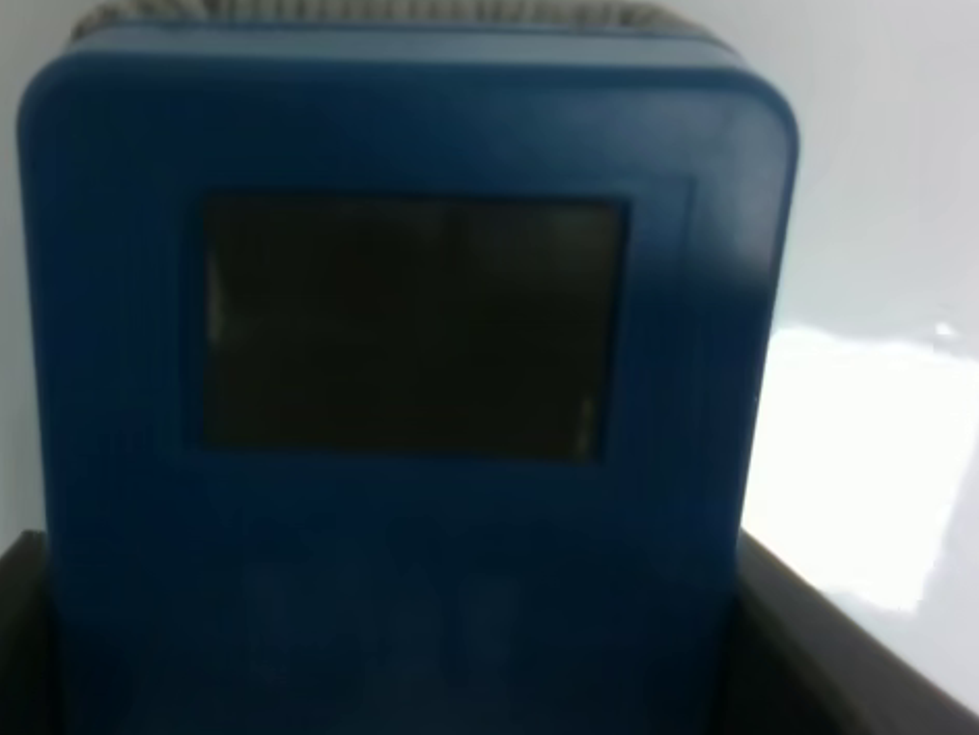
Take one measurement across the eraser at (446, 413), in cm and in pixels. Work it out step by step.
Physical size ≈ 5.8 cm
Opposite edges: (40, 413), (756, 413)
Size in pixels = 756 − 40 = 716 px
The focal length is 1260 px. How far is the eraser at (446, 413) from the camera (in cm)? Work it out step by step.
Distance = focal length × physical size ÷ size in pixels = 1260 × 5.8 ÷ 716 = 10.2 cm
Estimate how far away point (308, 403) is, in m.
0.103
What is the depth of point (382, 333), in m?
0.101
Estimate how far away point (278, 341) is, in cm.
10.1
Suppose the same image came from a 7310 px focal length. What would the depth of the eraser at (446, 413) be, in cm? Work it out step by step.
Distance = focal length × physical size ÷ size in pixels = 7310 × 5.8 ÷ 716 = 59.2 cm
